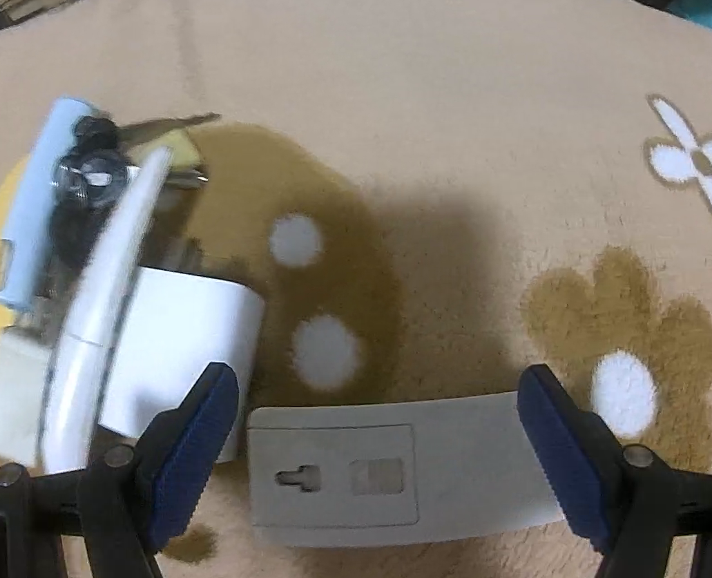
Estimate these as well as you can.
(1) The white curved handle at (103, 309) vs the pale-blue tube at (34, 205): is the first one nearer the camera? Yes or no?
Solution: yes
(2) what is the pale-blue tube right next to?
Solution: a jumble of small black and clear bits
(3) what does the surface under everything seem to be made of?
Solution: it looks like a soft, fuzzy fabric, like a plush blanket.
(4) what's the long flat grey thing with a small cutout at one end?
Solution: it's a flat grey strip or panel with an outlined rectangle on it, but i can't tell exactly what it's for.
